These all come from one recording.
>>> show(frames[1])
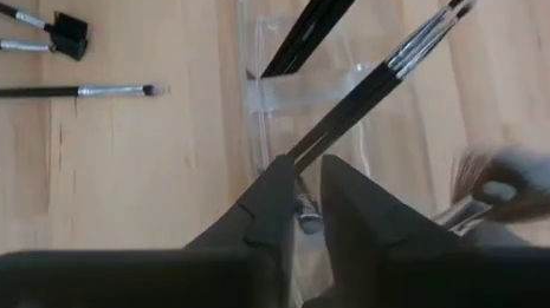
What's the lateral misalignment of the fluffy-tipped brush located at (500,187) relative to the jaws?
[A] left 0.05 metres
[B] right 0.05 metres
B
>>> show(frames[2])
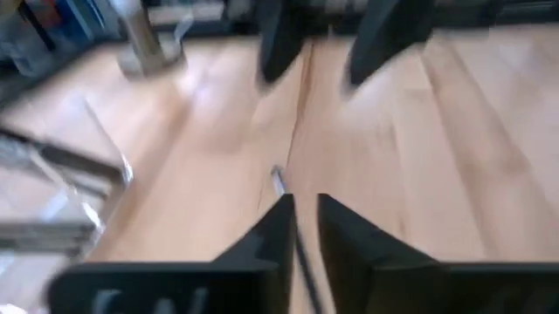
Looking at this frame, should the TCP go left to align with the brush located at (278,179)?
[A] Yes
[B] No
A
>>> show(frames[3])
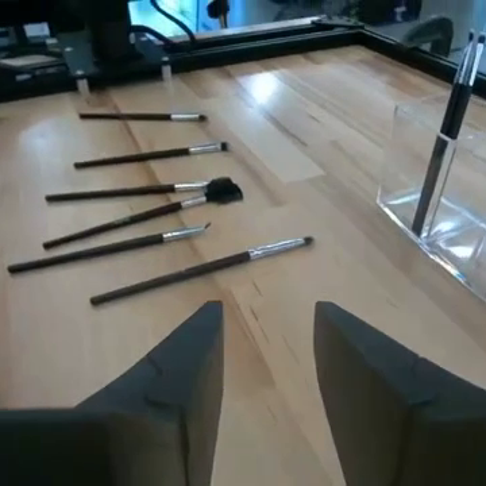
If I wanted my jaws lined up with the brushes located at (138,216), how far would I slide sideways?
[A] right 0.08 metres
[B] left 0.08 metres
B
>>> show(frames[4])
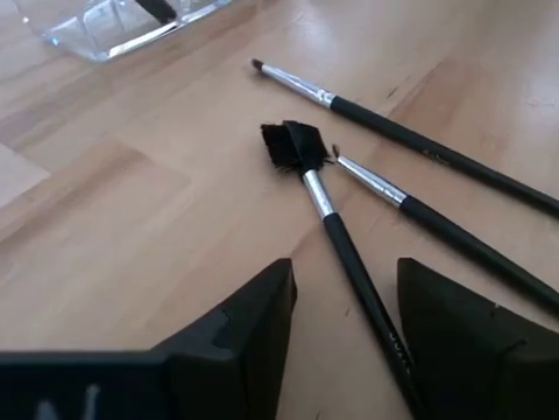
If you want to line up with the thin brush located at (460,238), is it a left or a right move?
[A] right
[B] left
A
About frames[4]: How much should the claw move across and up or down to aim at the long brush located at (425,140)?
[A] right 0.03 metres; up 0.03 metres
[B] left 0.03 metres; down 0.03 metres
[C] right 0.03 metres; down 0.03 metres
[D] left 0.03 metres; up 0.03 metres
A
